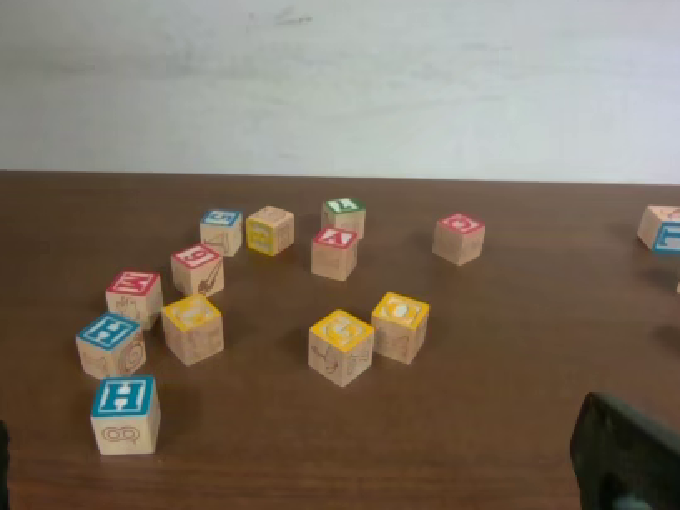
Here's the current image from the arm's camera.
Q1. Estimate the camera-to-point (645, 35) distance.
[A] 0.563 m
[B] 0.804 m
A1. [A]

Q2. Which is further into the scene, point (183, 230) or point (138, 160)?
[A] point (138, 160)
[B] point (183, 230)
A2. [A]

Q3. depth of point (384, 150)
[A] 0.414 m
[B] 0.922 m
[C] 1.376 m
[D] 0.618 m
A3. [D]

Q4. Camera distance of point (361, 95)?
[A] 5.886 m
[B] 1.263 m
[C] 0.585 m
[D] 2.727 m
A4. [C]

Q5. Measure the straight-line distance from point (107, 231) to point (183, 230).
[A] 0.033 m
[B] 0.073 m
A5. [B]

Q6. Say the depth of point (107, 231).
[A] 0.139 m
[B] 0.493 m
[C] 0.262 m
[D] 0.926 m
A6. [B]

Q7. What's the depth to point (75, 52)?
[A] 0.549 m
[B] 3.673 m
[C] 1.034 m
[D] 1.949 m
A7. [A]

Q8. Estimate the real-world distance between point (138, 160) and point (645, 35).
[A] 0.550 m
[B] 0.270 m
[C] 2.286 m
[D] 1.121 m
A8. [A]

